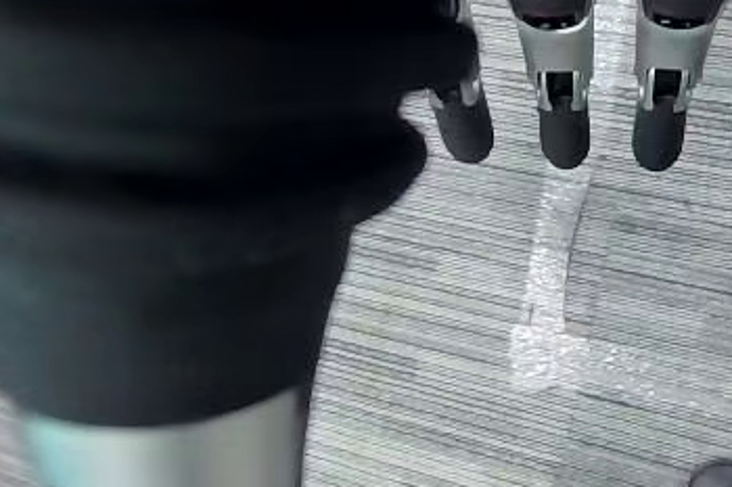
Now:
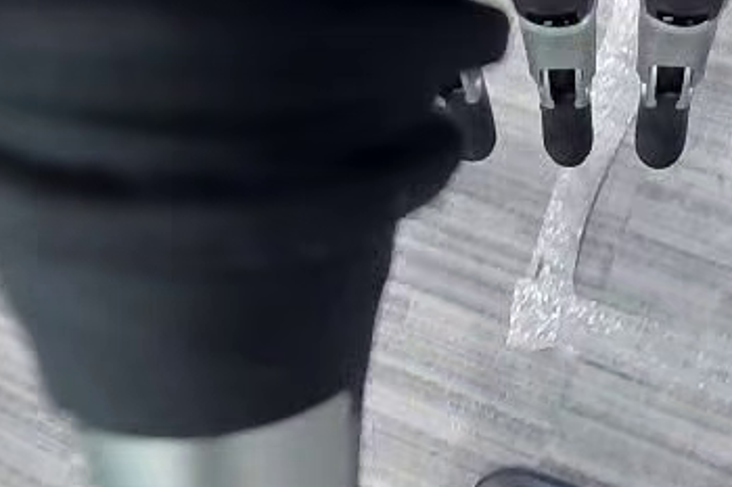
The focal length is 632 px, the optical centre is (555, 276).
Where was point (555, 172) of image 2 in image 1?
[536, 215]
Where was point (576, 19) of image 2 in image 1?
on the gripper
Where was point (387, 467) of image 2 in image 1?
out of view
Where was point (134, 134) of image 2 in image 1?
on the gripper
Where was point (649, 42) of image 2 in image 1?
on the gripper
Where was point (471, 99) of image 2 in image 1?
on the gripper
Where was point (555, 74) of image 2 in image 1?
on the gripper
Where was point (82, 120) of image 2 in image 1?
on the gripper
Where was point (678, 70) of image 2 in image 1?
on the gripper
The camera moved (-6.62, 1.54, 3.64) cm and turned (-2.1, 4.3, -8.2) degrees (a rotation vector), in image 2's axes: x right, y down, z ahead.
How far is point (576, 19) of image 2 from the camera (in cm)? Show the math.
Same point in image 1: it moves with the camera, so can't triangulate
Estimated depth ≈ 13.5 cm
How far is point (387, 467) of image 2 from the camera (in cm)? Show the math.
Same point in image 1: out of view, so can't triangulate
Estimated depth ≈ 67.6 cm
